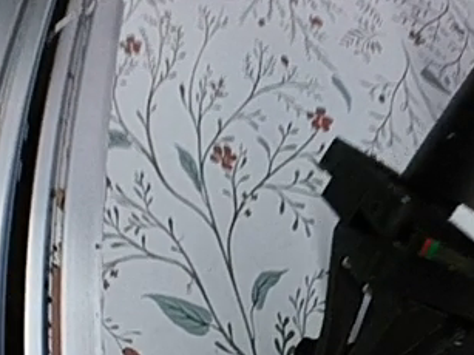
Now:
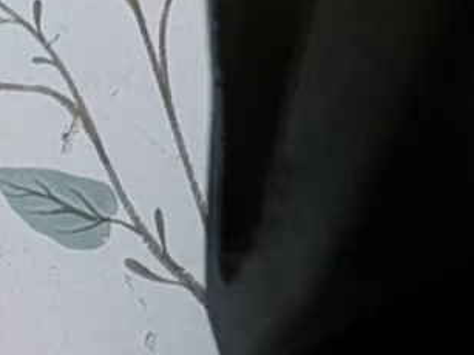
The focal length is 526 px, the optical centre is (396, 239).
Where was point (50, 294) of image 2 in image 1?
[180, 351]
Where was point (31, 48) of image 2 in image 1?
[169, 242]
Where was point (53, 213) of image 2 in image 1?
[183, 318]
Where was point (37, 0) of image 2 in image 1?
[169, 218]
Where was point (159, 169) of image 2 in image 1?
[229, 306]
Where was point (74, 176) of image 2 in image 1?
[193, 303]
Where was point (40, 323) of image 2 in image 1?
out of view
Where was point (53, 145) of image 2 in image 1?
[182, 288]
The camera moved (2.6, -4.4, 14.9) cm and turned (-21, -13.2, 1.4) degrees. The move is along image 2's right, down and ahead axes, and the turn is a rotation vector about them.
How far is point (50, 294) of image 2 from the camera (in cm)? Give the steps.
In image 1: (180, 351)
Lens distortion: too large to triangulate
Depth by eye ≈ 8.8 cm
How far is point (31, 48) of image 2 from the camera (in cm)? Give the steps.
In image 1: (169, 242)
Lens distortion: too large to triangulate
Depth by eye ≈ 9.1 cm
